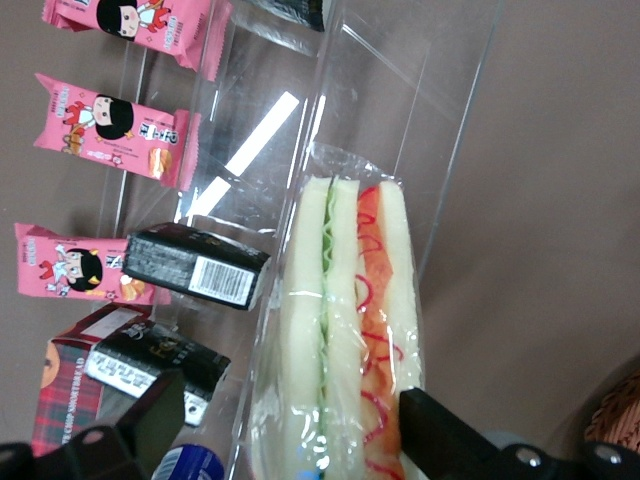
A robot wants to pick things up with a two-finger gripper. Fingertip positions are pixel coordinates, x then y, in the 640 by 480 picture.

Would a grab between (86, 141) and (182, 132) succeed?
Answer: No

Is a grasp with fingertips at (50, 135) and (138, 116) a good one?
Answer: No

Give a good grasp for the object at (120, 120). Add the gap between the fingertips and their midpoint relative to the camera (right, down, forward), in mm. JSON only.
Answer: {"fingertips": [[120, 178], [135, 89]], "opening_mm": 70, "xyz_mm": [-156, -84, 303]}

